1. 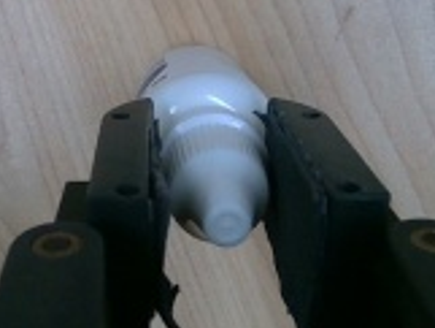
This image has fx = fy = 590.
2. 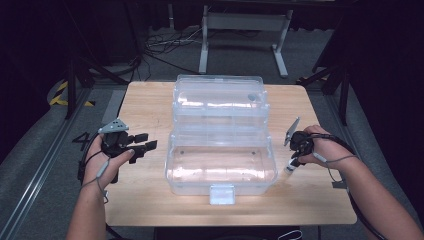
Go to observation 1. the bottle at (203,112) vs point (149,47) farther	Point (149,47)
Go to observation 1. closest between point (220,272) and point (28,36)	Point (28,36)
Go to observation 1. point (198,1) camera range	151 millimeters
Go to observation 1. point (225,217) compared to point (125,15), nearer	Point (225,217)
